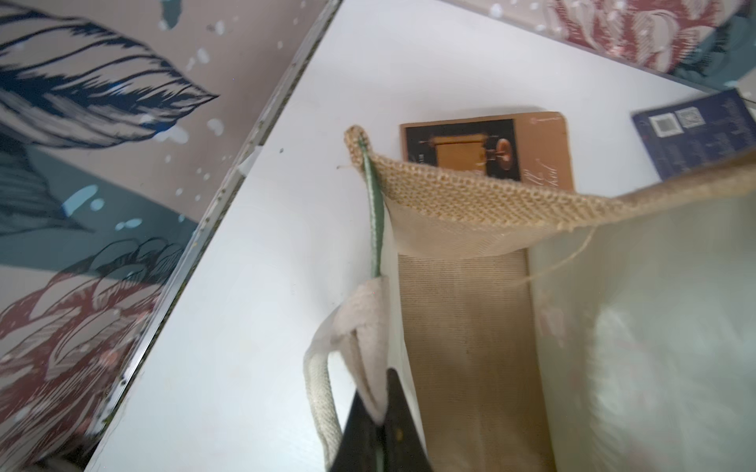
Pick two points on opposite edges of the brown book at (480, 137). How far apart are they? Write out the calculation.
True span ≈ 21.1 cm
Endpoints: (402, 125), (568, 152)
Apparent span = sqrt((568 - 402)^2 + (152 - 125)^2) = 168 px
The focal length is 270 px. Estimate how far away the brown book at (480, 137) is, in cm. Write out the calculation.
Depth = focal length * true span / apparent span = 270 * 21.1 / 168 = 33.9 cm
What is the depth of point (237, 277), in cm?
31.2
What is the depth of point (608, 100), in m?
0.38
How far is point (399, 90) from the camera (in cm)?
37.9
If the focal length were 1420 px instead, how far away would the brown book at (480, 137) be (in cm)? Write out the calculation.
Depth = focal length * true span / apparent span = 1420 * 21.1 / 168 = 178.3 cm
